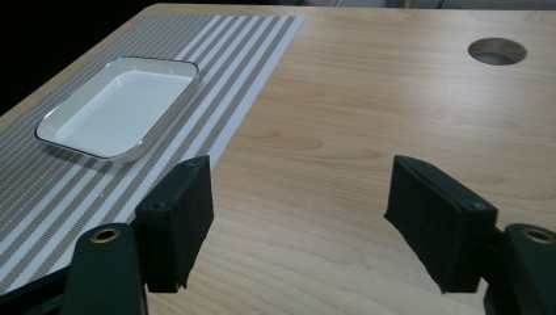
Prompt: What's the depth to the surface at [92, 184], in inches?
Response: around 10.5 in

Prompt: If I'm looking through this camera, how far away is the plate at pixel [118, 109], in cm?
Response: around 33.3 cm

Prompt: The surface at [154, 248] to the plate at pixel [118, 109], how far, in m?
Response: around 0.316 m

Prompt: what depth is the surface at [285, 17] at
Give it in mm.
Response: around 406 mm

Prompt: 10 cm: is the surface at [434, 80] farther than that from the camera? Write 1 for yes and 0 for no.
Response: 1

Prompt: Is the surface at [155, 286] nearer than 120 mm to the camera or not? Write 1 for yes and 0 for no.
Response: 1

